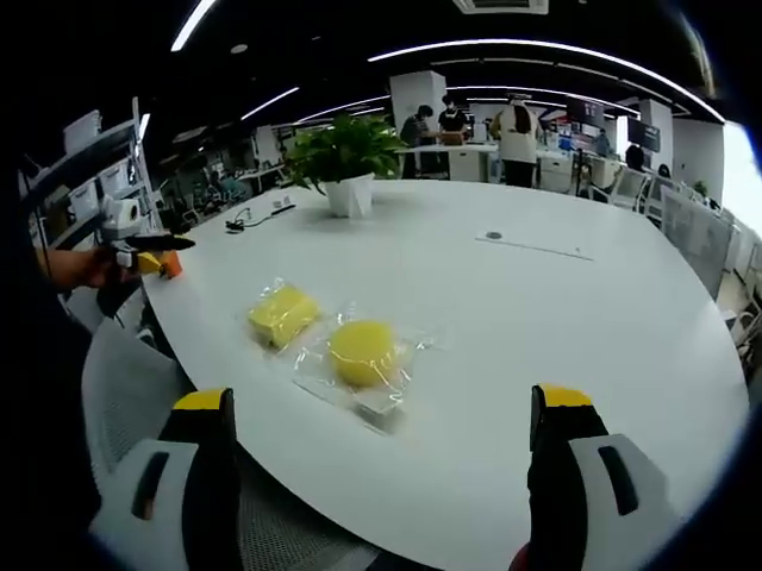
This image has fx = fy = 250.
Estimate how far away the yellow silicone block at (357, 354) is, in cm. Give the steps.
Physical span ≈ 7.1 cm
Endpoints: (331, 358), (393, 350)
Apparent span = √((393 - 331)² + (358 - 350)²) = 63 px
Depth = focal length × physical span / apparent span = 250 × 7.1 / 63 = 28.2 cm
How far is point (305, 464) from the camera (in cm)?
19.3
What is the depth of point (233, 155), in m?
4.731
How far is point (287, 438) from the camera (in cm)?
21.9
